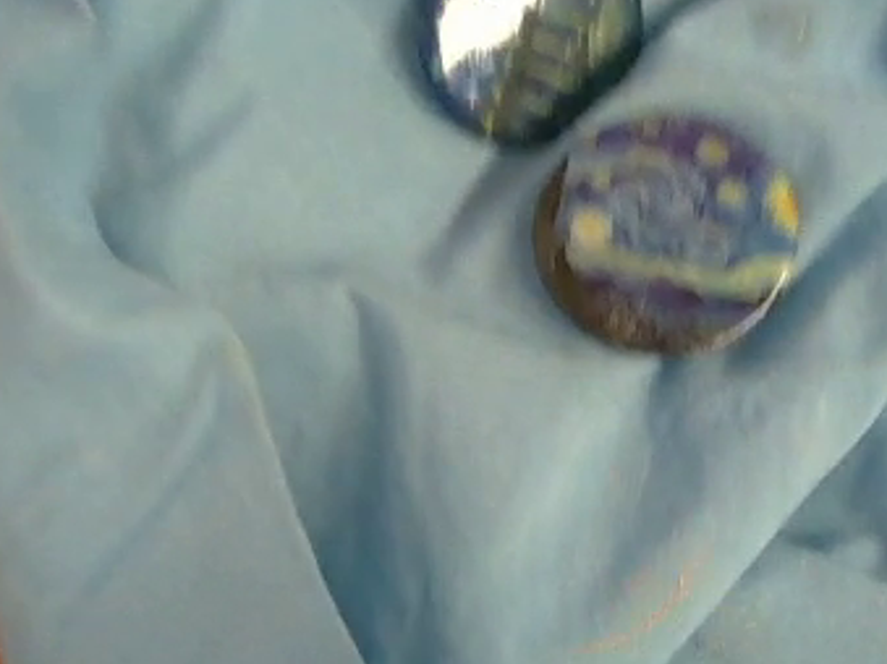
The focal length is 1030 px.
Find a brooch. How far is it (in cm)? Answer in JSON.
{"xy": [671, 231], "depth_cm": 17.0}
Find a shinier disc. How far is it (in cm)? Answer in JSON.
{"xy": [529, 24], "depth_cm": 19.2}
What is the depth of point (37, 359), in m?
0.145
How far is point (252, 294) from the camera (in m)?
0.168
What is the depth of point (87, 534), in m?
0.143
